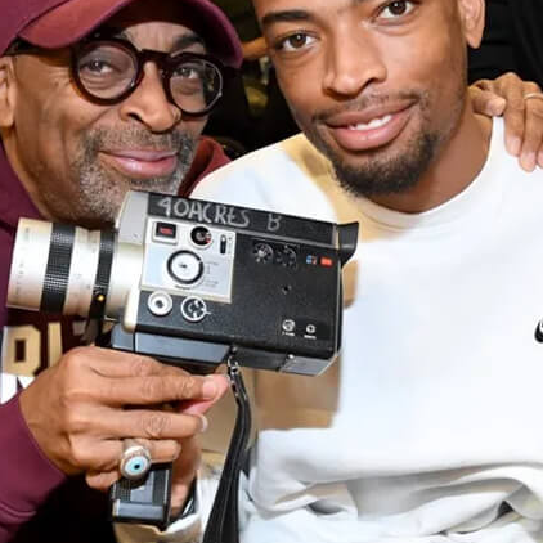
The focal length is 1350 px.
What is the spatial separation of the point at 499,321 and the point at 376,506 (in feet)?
0.78

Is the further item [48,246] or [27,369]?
[27,369]

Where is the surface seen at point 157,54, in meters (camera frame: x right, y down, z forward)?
(-0.13, -0.25, 1.53)

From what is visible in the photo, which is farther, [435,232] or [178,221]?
[435,232]

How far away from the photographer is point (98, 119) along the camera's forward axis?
151cm

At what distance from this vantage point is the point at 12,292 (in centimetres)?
115

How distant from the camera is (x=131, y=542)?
146cm

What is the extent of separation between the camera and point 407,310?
1433mm

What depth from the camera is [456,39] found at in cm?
144

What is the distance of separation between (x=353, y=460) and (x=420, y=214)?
273 millimetres

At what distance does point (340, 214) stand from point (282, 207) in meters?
0.07

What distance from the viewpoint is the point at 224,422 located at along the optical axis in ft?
5.00

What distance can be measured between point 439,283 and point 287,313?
0.30m

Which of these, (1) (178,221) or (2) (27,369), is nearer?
(1) (178,221)

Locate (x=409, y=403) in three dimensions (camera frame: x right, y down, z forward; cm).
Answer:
(14, 14, 142)

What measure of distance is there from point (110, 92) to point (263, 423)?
1.35ft

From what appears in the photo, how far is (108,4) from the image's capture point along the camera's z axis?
149cm

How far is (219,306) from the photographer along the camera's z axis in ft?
3.81

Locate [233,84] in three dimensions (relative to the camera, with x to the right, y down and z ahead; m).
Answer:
(-0.10, -0.48, 3.47)

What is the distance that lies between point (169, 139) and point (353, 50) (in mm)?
270

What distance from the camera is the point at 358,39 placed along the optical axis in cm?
137
